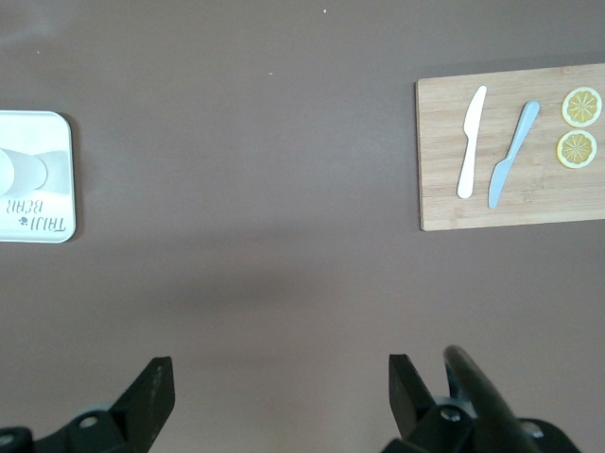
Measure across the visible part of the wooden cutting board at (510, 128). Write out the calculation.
Physical size: about 24.1 cm
Endpoints: (507, 72), (517, 225)
Size in the image = sqrt((517 - 507)^2 + (225 - 72)^2) = 153 px
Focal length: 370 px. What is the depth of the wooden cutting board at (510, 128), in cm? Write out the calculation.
Distance from the camera = focal length * physical size / size in the image = 370 * 24.1 / 153 = 58.3 cm
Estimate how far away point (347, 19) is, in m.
0.567
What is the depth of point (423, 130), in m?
0.575
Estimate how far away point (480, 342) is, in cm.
62.2
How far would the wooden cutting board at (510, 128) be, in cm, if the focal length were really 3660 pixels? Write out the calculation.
Distance from the camera = focal length * physical size / size in the image = 3660 * 24.1 / 153 = 576.5 cm
